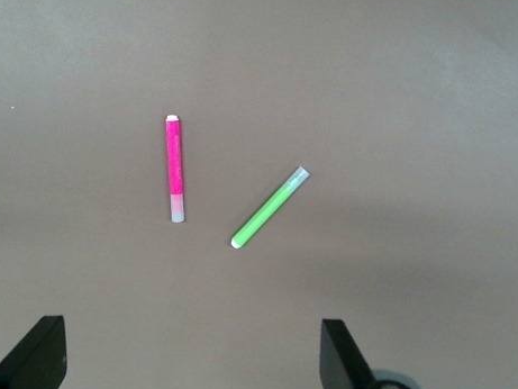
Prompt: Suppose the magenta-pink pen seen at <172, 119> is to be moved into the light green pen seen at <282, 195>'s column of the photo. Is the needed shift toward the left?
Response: No.

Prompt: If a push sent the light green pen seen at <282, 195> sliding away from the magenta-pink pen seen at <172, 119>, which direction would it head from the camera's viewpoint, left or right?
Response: Right.

